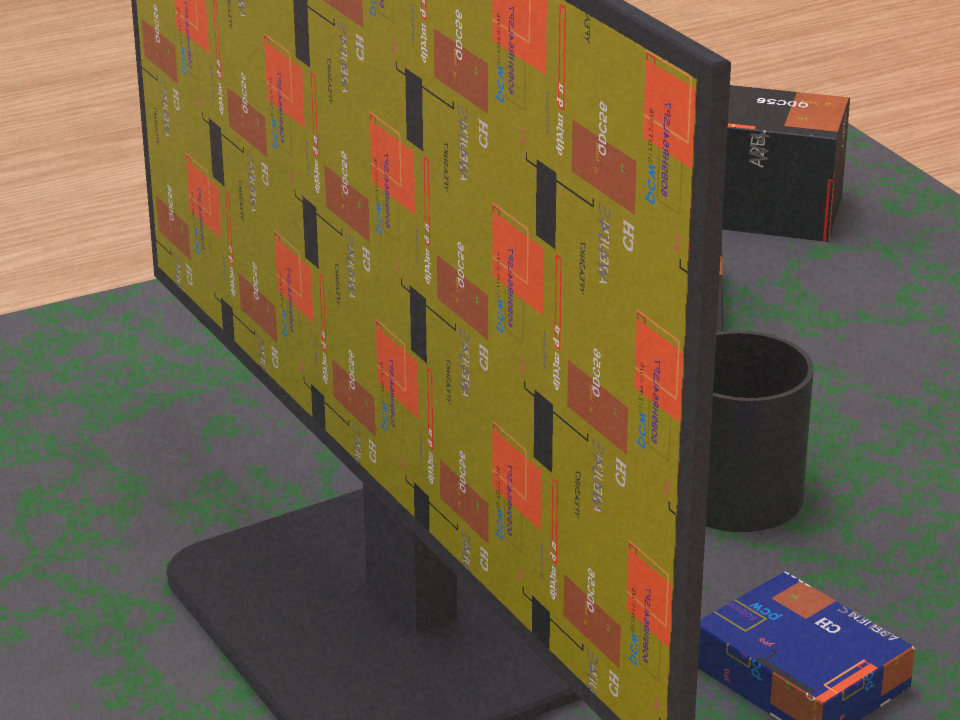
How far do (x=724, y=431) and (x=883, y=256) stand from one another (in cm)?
36.7

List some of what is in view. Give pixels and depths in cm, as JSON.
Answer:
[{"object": "monitor", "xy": [452, 340], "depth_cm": 108.0}]

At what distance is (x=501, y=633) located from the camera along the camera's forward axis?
4.047ft

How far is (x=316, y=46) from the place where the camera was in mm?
1124

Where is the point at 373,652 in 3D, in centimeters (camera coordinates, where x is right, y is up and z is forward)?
(-5.5, -15.2, 122.0)

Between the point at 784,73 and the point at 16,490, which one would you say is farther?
the point at 784,73

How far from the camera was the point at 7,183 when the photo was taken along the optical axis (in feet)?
10.407

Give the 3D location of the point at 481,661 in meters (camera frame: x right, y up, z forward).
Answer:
(0.001, -0.156, 1.213)

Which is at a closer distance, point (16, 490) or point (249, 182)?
point (249, 182)

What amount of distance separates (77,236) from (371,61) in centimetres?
201.6

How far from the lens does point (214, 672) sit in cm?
122.2

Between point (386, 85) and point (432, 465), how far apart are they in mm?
189

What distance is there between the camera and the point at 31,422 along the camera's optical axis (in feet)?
4.708

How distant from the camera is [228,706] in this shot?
47.15 inches

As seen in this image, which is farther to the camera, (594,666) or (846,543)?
(846,543)

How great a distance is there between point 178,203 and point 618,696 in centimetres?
45.7

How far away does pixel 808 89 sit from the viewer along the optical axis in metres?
3.433

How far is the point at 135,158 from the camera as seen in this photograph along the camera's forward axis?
127.50 inches
